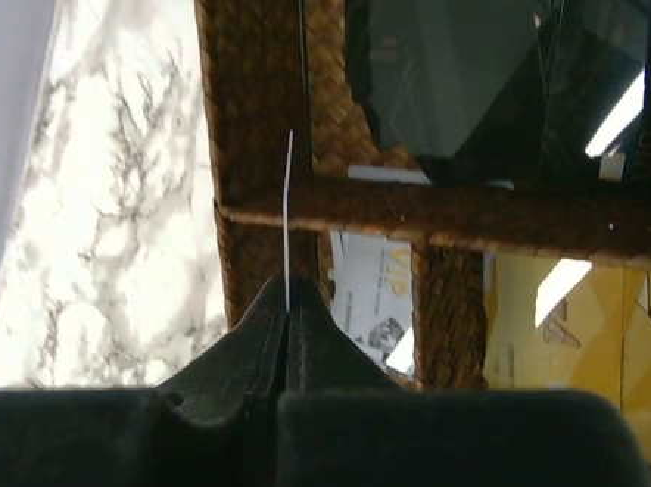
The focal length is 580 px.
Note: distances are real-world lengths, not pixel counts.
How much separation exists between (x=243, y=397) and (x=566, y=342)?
0.223m

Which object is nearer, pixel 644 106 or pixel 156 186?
pixel 644 106

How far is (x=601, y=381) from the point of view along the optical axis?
10.26 inches

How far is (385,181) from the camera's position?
29.1 centimetres

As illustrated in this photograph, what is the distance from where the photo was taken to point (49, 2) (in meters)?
0.392

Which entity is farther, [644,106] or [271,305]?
[644,106]

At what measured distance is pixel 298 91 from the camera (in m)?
0.298

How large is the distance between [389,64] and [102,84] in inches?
8.69

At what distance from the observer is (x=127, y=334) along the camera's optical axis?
462 millimetres

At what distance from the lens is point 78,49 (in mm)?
393

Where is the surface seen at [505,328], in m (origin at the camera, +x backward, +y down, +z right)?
(-0.278, 0.040, 0.086)

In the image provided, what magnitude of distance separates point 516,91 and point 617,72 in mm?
39

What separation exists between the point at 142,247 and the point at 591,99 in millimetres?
313

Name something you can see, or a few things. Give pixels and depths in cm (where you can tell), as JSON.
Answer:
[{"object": "edge-on card", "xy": [286, 239]}, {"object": "tray", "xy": [476, 219], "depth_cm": 21.7}]

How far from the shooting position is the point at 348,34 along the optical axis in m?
0.279

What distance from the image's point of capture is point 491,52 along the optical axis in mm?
245

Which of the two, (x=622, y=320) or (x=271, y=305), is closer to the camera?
(x=271, y=305)

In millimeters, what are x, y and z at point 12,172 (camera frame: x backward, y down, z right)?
(-480, -60, -265)
